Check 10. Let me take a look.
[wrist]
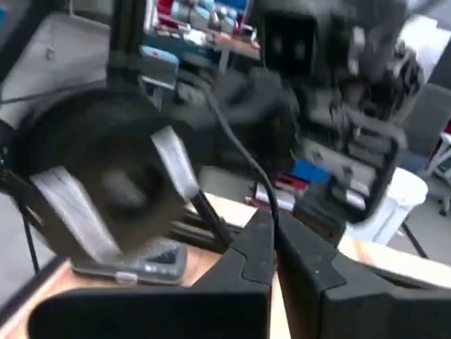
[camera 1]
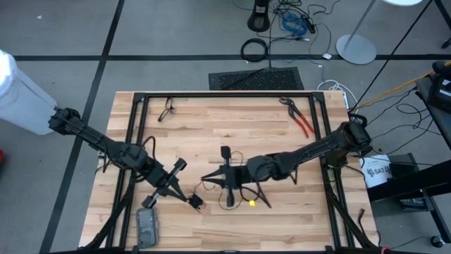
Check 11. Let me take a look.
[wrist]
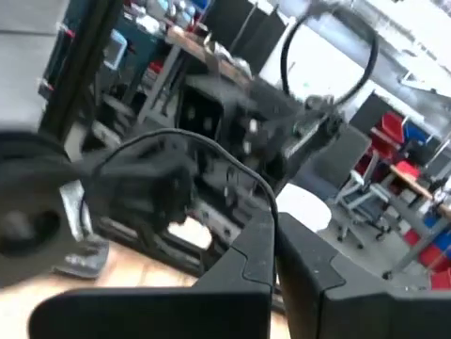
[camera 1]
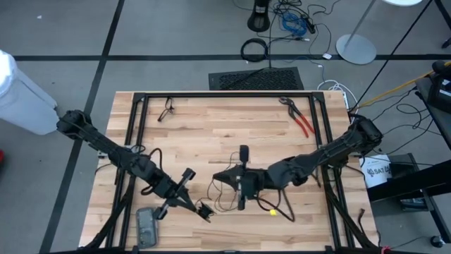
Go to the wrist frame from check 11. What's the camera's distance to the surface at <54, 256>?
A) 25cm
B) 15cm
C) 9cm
B) 15cm
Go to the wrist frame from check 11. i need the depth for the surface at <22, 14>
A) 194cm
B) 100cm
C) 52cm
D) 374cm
D) 374cm
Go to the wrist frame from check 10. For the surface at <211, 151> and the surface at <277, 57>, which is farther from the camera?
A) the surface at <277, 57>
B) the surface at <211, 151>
A) the surface at <277, 57>
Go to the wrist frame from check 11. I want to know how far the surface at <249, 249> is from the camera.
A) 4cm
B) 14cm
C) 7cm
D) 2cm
C) 7cm
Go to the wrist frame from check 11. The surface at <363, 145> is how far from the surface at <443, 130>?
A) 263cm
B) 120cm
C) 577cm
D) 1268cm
A) 263cm
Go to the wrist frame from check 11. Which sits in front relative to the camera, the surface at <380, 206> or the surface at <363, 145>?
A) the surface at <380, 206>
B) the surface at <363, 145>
B) the surface at <363, 145>
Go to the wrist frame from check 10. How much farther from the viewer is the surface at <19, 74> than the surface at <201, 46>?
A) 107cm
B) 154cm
A) 107cm
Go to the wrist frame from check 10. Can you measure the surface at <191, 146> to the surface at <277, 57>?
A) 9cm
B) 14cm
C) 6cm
A) 9cm
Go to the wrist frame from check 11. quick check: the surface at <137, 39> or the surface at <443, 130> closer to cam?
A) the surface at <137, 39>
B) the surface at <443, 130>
A) the surface at <137, 39>
